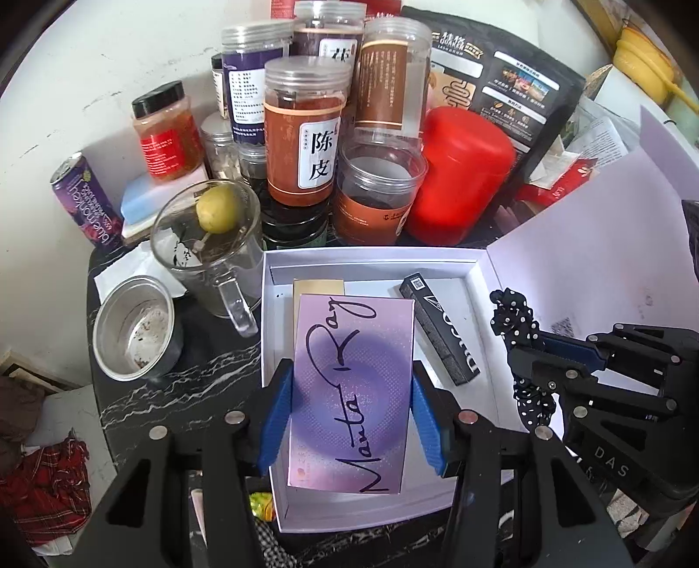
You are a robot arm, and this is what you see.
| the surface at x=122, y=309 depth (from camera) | 0.199 meters |
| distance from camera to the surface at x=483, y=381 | 0.244 meters |
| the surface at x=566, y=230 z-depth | 0.178 meters |
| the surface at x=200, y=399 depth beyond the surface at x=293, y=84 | 0.082 meters |
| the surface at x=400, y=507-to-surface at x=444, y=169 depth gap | 0.063 meters |
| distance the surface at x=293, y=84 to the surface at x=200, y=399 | 0.263 meters |
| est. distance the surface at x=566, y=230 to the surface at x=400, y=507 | 0.275 meters |
